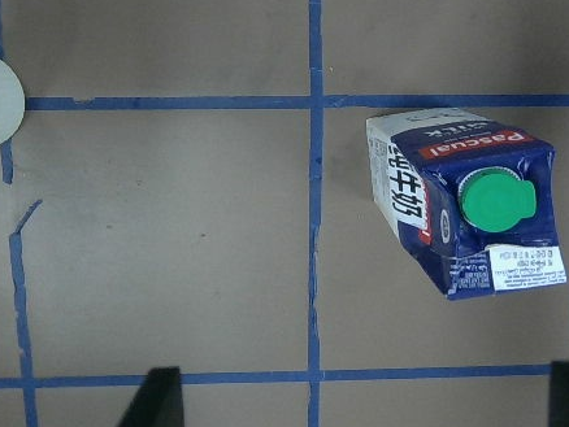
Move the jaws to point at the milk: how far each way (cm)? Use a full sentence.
To center the milk on the tool axis, the gripper moves 6.5 cm right and 2.2 cm up.
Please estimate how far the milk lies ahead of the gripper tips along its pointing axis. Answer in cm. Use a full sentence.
The along-axis distance from the fingertips to the milk works out to 14.5 cm.
